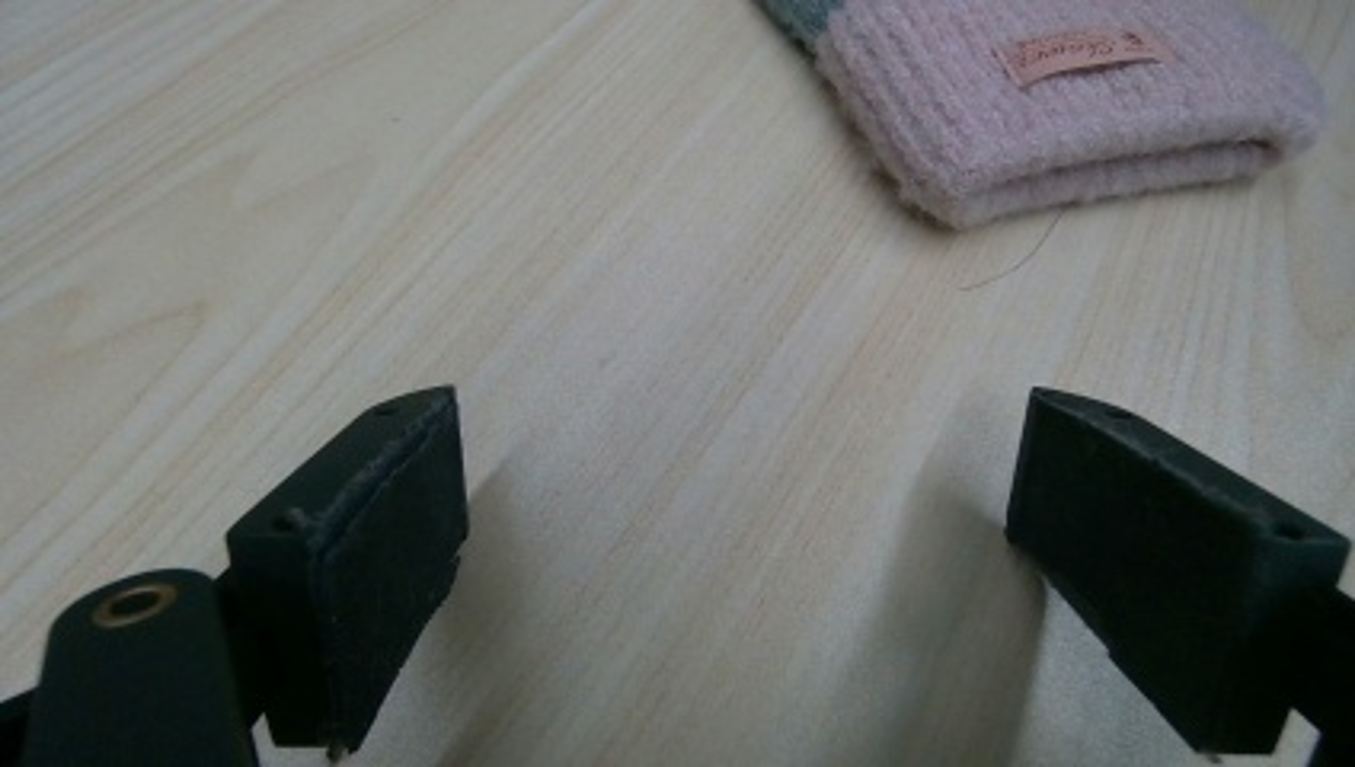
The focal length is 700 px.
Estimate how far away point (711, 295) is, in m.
0.12
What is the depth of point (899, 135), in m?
0.13
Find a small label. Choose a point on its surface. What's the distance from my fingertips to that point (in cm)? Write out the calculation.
Where the fingertips would meet: pixel (736, 429), depth ≈ 11.4 cm
Small label: pixel (1068, 52), depth ≈ 12.7 cm
Forward = object depth − fingertip depth = 12.7 − 11.4 = 1.3 cm
Right of the fingertips ≈ 6.3 cm
Down from the fingertips ≈ -6.9 cm
Distance = √(forward² + right² + down²) = √(1.3² + 6.3² + (-6.9)²) = 9.4 cm
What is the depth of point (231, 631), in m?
0.06
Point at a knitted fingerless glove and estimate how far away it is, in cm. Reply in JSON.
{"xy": [1174, 103], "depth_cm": 12.2}
